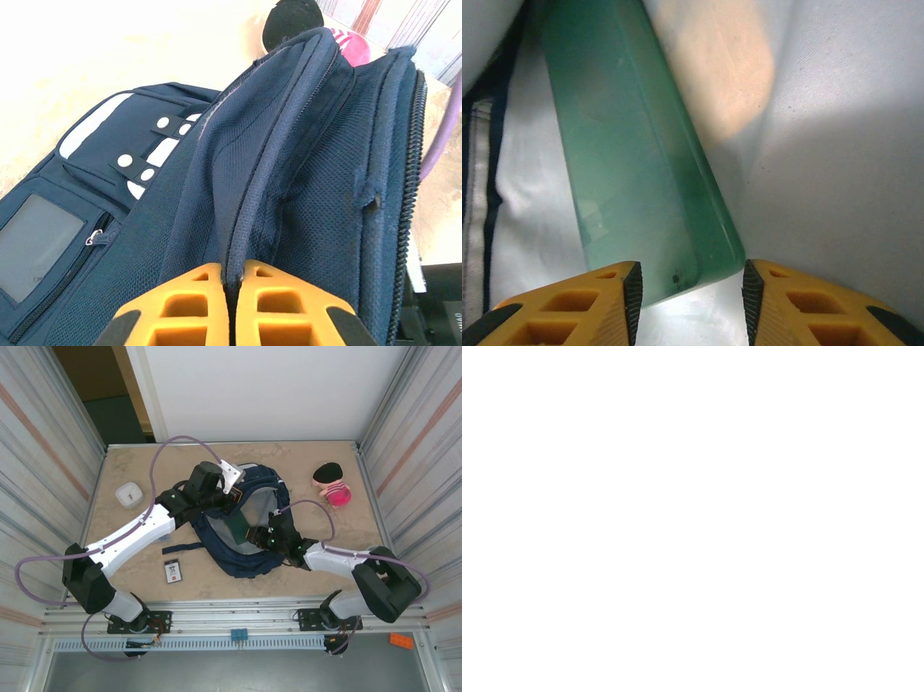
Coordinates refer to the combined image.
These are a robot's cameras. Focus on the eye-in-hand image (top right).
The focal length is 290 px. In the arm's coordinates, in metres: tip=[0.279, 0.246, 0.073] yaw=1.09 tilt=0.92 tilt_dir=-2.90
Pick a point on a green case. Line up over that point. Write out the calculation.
Green case: at (635, 158)
Spot straight below the gripper: (695, 273)
Gap right in the image ≈ -0.028 m
Gap up in the image ≈ 0.042 m
Image right, in the arm's axes = (cos(yaw), sin(yaw)) = (cos(1.09), sin(1.09)) = (0.462, 0.887)
Image up, in the arm's axes = (-sin(yaw), cos(yaw)) = (-0.887, 0.462)
Move = gap right * image right + gap up * image up = -0.028 * (0.462, 0.887) + 0.042 * (-0.887, 0.462) = (-0.050, -0.005) m
Goal = tip + move = (0.279, 0.246) + (-0.050, -0.005) = (0.229, 0.241) m
Length of the move = sqrt((-0.050)^2 + (-0.005)^2) = 0.050 m
Lined up before the move (within 0.02 m)? 0.050 >= 0.02, so no
